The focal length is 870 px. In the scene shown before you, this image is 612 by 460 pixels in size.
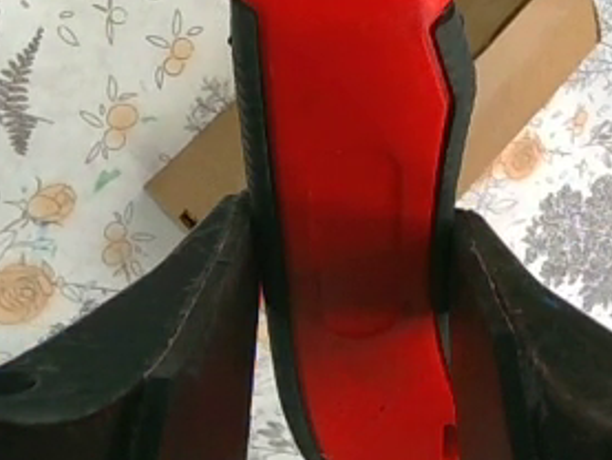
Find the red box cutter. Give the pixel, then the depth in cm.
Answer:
(339, 5), 10.6 cm

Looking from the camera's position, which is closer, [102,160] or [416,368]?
[416,368]

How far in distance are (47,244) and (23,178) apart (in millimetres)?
32

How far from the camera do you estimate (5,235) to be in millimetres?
348

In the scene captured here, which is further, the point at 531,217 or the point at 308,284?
the point at 531,217

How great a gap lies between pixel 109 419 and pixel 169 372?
18 mm

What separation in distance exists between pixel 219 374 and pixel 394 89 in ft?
0.14

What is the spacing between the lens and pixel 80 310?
38.2cm

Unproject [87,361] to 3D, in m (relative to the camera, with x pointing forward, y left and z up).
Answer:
(0.084, 0.020, -0.012)

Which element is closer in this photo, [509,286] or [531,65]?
[509,286]

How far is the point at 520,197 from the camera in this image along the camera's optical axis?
1.711 ft

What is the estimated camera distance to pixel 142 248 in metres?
0.39

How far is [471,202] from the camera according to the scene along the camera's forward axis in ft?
1.63

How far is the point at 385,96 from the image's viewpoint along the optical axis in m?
0.11

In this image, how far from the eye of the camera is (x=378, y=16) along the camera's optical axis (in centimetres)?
10.7

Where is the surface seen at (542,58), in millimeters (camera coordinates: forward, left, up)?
(339, -95, 69)

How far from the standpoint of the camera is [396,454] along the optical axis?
0.586 feet

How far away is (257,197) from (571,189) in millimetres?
455
